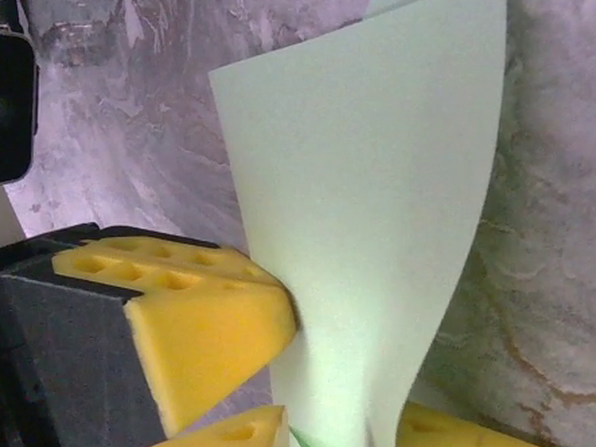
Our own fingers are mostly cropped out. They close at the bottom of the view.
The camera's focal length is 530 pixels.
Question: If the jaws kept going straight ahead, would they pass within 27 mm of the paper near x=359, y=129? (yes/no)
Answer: No.

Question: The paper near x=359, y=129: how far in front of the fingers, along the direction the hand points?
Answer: 25 mm.

